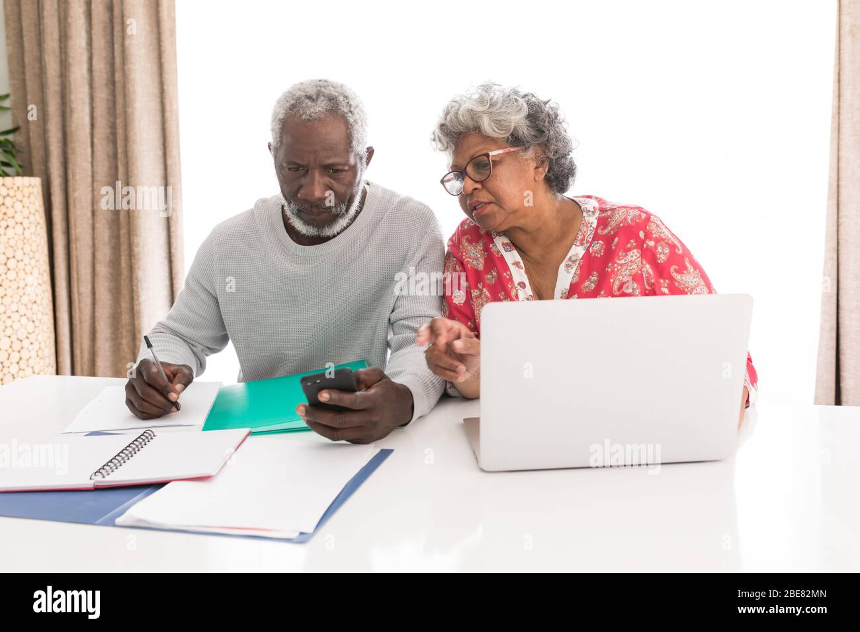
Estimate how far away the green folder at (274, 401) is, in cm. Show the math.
Edge pixels: (217, 394), (366, 366)
Actual span ≈ 30.3 cm
Apparent span = √((366 - 217)² + (394 - 366)²) = 152 px
Focal length ≈ 690 px
Depth = focal length · actual span / apparent span = 690 · 30.3 / 152 = 137.5 cm
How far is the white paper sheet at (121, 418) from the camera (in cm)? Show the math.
Edge pixels: (64, 432), (221, 386)
Actual span ≈ 32.5 cm
Apparent span = √((221 - 64)² + (432 - 386)²) = 164 px
Depth = focal length · actual span / apparent span = 690 · 32.5 / 164 = 136.7 cm
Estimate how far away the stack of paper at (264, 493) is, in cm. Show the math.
Edge pixels: (116, 524), (378, 450)
Actual span ≈ 38.6 cm
Apparent span = √((378 - 116)² + (524 - 450)²) = 272 px
Depth = focal length · actual span / apparent span = 690 · 38.6 / 272 = 97.9 cm
